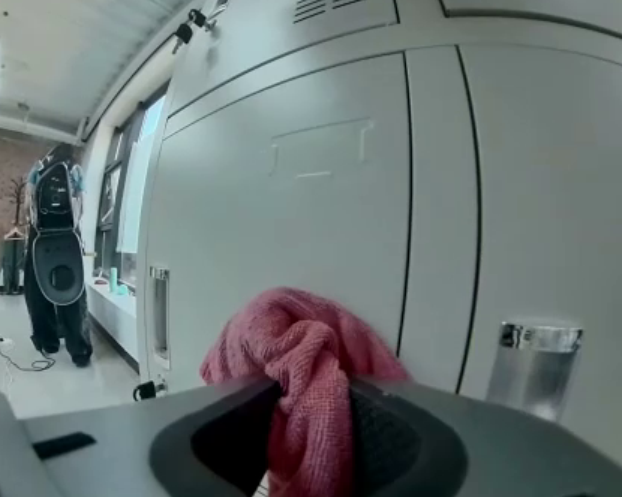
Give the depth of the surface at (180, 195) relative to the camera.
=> In camera coordinates, the surface at (180, 195) has a depth of 19.3 centimetres.
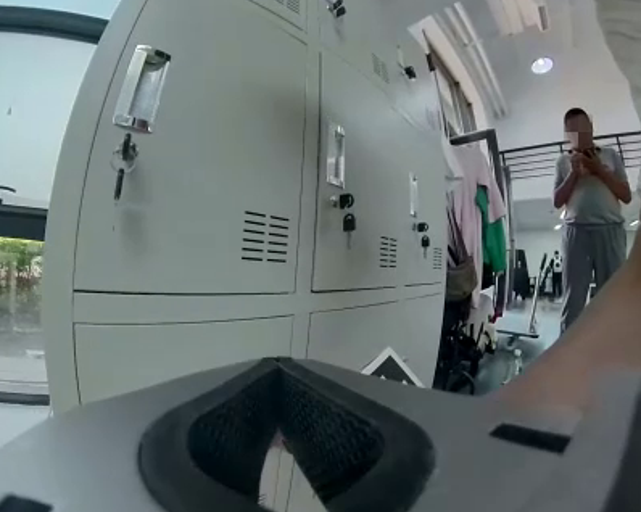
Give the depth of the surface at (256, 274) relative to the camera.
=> In camera coordinates, the surface at (256, 274) has a depth of 29.3 centimetres.
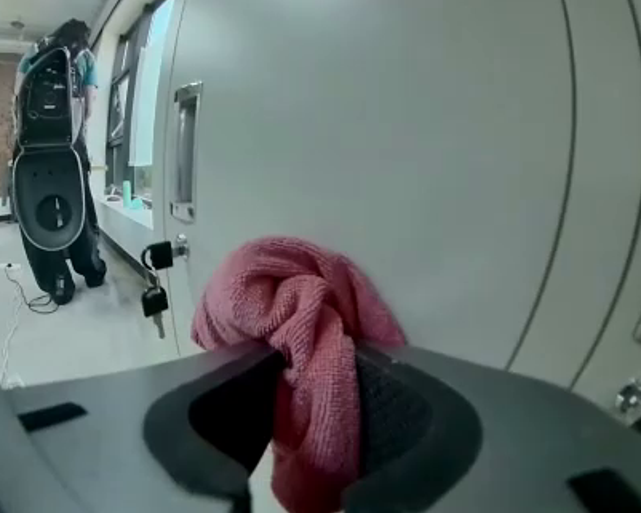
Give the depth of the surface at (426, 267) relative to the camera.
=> In camera coordinates, the surface at (426, 267) has a depth of 8.8 centimetres.
